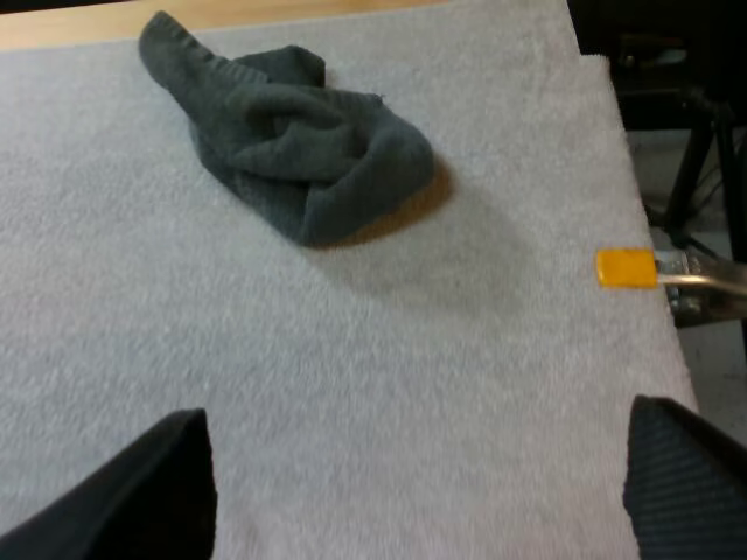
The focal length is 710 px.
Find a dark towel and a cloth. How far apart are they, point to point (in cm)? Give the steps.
Dark towel: pixel (320, 158), depth ~ 43.9 cm
Cloth: pixel (416, 393), depth ~ 40.8 cm
Offset across the image ~ 15.3 cm
Depth offset = 43.9 - 40.8 = 3.1 cm
Total distance = sqrt(offset across the image**2 + depth offset**2) = sqrt(15.3**2 + 3.1**2) = 15.6 cm
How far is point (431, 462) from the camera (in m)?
0.39
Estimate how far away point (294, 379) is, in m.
0.42
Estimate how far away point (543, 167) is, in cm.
48.9
